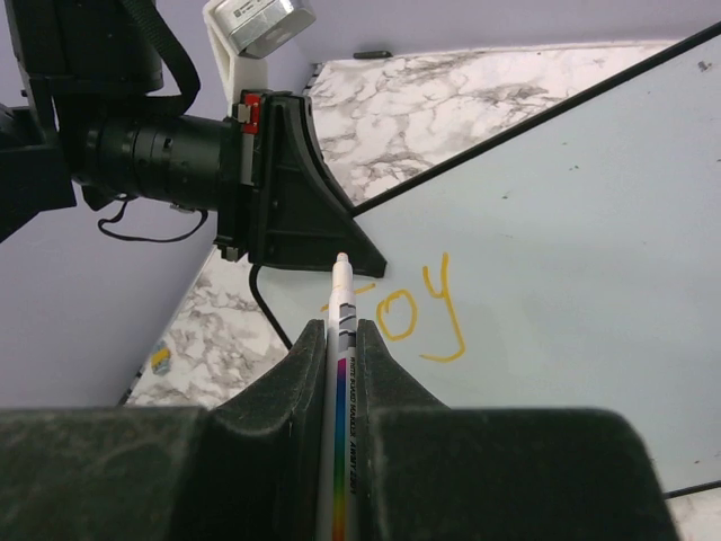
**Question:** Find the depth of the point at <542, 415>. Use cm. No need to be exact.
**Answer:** 4

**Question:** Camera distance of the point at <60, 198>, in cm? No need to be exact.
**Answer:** 24

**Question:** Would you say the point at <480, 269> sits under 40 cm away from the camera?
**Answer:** Yep.

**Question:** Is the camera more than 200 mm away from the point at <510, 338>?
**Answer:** Yep.

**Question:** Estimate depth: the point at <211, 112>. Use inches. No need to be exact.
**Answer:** 29

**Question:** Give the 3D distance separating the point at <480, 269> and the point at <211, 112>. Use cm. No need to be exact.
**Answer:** 63

